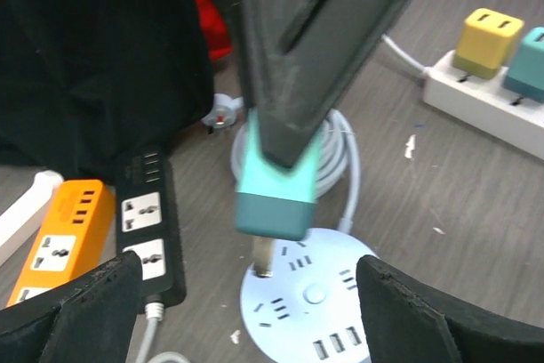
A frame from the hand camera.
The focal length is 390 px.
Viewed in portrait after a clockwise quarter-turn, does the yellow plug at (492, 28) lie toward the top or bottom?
bottom

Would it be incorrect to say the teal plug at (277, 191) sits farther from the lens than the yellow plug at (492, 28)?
yes

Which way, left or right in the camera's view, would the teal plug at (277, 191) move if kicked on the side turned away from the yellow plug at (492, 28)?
right

